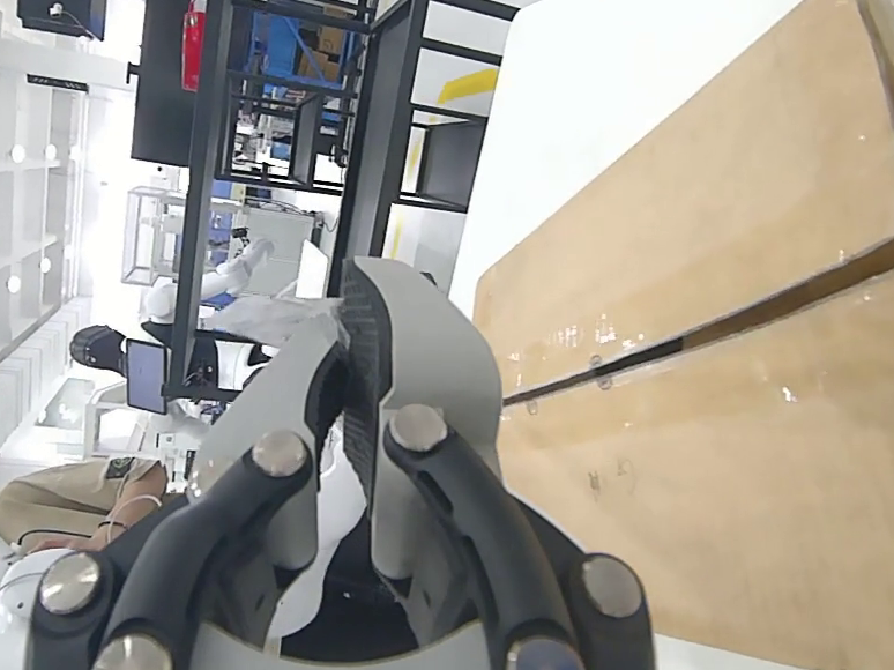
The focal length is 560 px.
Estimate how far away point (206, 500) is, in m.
0.08
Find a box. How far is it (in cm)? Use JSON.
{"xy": [872, 469], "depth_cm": 16.3}
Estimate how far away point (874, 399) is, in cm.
16.3
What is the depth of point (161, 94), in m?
3.27
